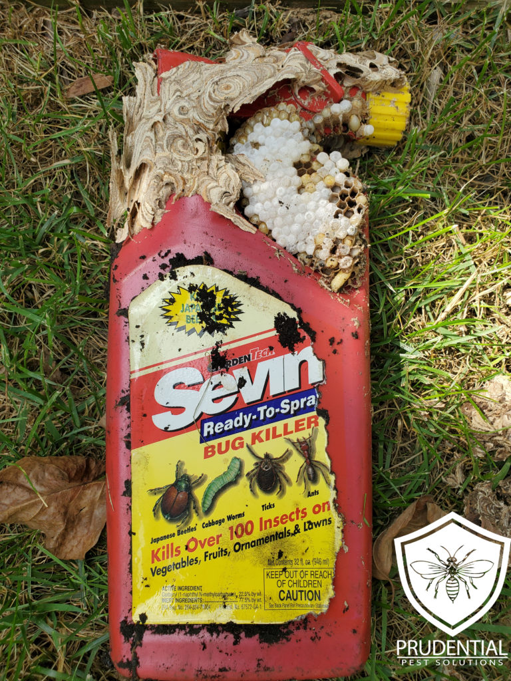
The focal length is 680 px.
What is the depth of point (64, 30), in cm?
34.5
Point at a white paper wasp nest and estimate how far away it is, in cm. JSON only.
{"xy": [255, 153], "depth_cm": 30.0}
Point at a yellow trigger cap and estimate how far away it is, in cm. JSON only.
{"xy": [386, 117], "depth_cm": 31.3}
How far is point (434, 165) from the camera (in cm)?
33.9
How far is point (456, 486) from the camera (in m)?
0.328
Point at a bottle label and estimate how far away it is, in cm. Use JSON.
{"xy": [227, 455], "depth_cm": 28.8}
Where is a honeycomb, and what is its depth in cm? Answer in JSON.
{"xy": [307, 187], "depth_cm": 29.8}
